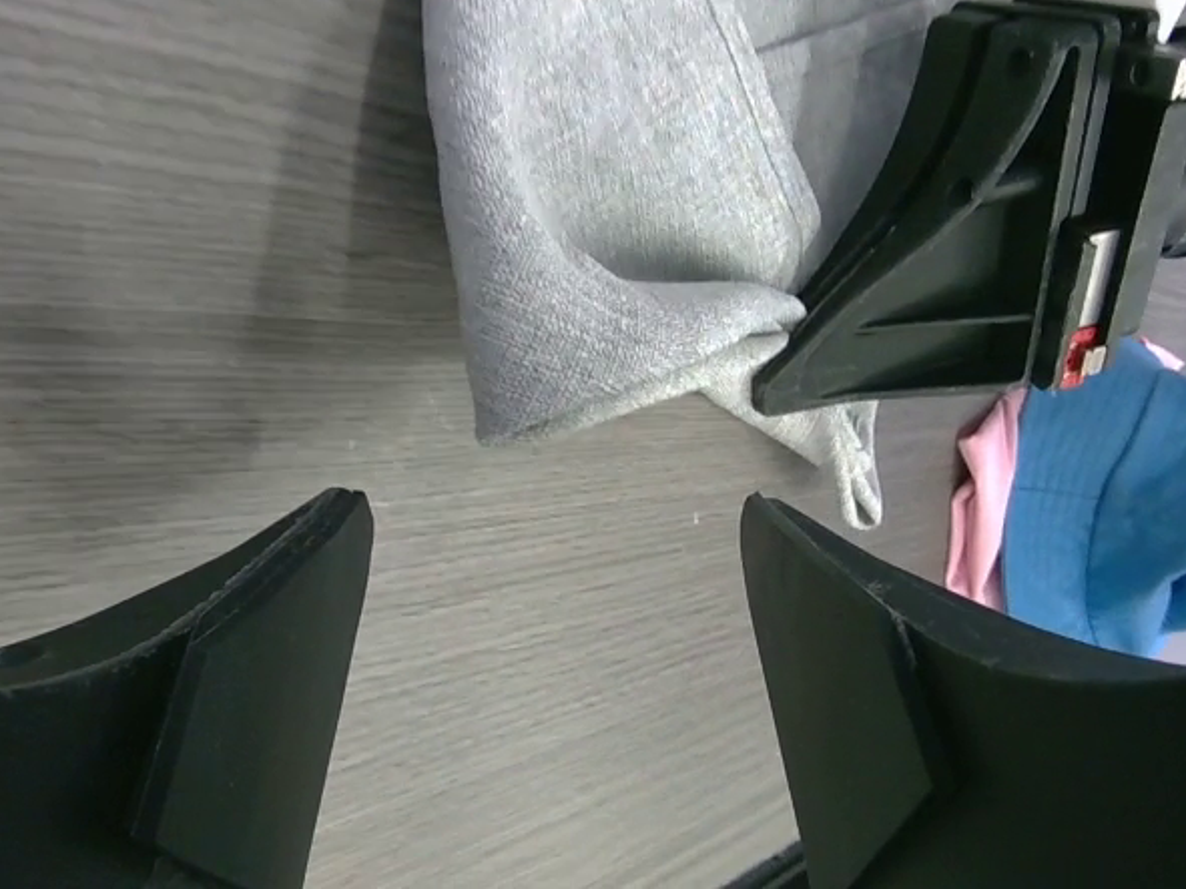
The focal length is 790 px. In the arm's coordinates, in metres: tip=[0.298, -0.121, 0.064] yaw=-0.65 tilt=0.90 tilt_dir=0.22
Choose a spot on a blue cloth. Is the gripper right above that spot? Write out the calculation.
Blue cloth: at (1106, 536)
Where the gripper would land: (418, 447)
Error right in the picture ≈ 0.348 m
Error up in the picture ≈ -0.099 m
Picture right, in the arm's axes = (cos(yaw), sin(yaw)) = (cos(-0.65), sin(-0.65)) = (0.796, -0.605)
Picture up, in the arm's axes = (-sin(yaw), cos(yaw)) = (0.605, 0.796)
Move = error right × picture right + error up × picture up = 0.348 × (0.796, -0.605) + (-0.099) × (0.605, 0.796) = (0.217, -0.289) m
Target = tip + move = (0.298, -0.121) + (0.217, -0.289) = (0.515, -0.410) m
Distance to move = √(0.217² + (-0.289)²) = 0.361 m
Lined up (within 0.02 m)? 0.361 ≥ 0.02, so no
